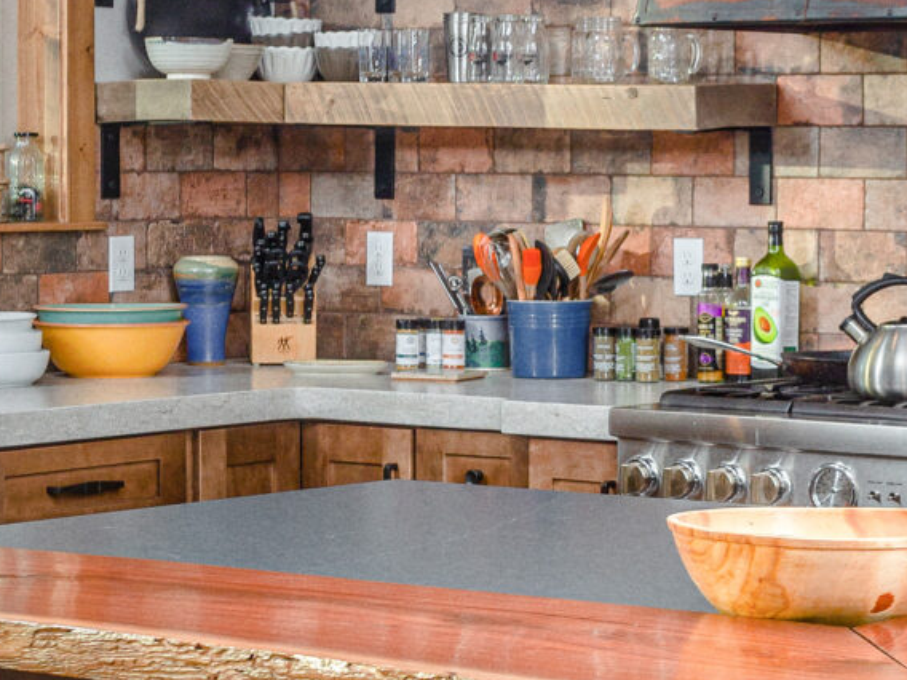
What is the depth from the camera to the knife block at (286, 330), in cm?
585.9
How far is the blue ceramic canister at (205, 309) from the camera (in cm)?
588.3
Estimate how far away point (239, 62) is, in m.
5.81
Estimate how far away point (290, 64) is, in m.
5.78
